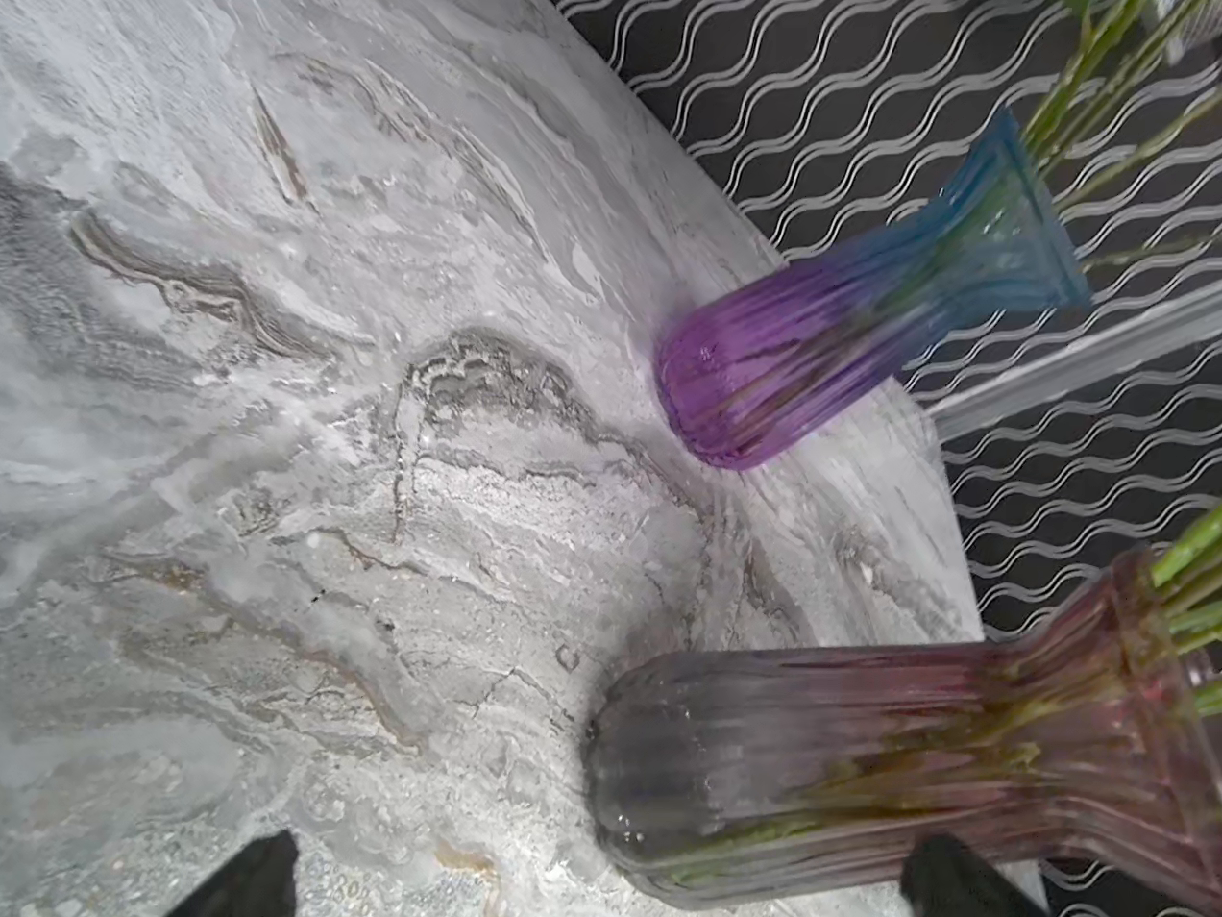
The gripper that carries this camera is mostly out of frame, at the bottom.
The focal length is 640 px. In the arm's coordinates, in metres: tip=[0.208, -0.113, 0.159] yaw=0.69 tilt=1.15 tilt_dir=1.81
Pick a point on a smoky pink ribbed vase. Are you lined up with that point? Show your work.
Smoky pink ribbed vase: at (772, 768)
Spot straight below the gripper: (256, 882)
Offset right in the image ≈ 0.137 m
Offset up in the image ≈ 0.034 m
Image right, in the arm's axes = (cos(yaw), sin(yaw)) = (cos(0.69), sin(0.69)) = (0.771, 0.637)
Image up, in the arm's axes = (-sin(yaw), cos(yaw)) = (-0.637, 0.771)
Move = offset right × image right + offset up × image up = 0.137 × (0.771, 0.637) + 0.034 × (-0.637, 0.771) = (0.084, 0.113) m
New position = tip + move = (0.208, -0.113) + (0.084, 0.113) = (0.292, 0.000) m
Distance to move = √(0.084² + 0.113²) = 0.141 m
Lined up (within 0.02 m)? 0.141 ≥ 0.02, so no
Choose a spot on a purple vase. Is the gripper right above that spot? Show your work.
Purple vase: at (772, 356)
Spot straight below the gripper: (256, 882)
Offset right in the image ≈ 0.202 m
Offset up in the image ≈ 0.260 m
Image right, in the arm's axes = (cos(yaw), sin(yaw)) = (cos(0.69), sin(0.69)) = (0.771, 0.637)
Image up, in the arm's axes = (-sin(yaw), cos(yaw)) = (-0.637, 0.771)
Move = offset right × image right + offset up × image up = 0.202 × (0.771, 0.637) + 0.260 × (-0.637, 0.771) = (-0.010, 0.329) m
New position = tip + move = (0.208, -0.113) + (-0.010, 0.329) = (0.198, 0.216) m
Distance to move = √((-0.010)² + 0.329²) = 0.329 m
Lined up (within 0.02 m)? 0.329 ≥ 0.02, so no
